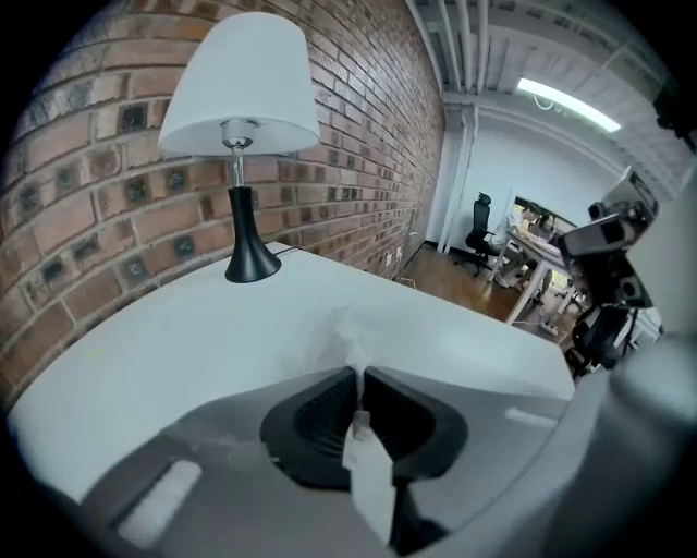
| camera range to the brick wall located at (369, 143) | 558 mm. |
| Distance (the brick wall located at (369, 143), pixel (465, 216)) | 2563 mm. |
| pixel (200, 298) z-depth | 181 mm. |
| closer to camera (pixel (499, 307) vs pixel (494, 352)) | Pixel (494, 352). |
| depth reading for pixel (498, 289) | 1759 mm. |
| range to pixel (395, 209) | 1048 mm. |
